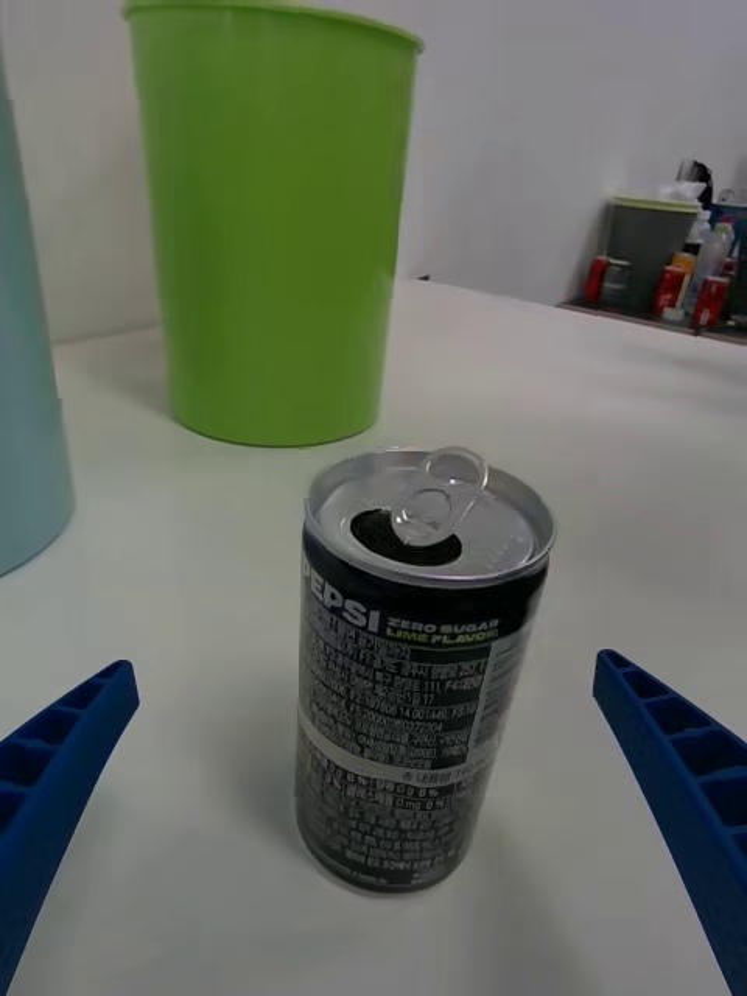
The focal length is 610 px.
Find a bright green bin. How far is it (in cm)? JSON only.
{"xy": [271, 218], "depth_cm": 32.2}
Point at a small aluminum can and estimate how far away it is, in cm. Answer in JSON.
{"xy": [413, 687], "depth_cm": 11.9}
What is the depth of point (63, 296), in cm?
53.1
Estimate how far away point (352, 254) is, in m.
0.35
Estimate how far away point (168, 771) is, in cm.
18.3
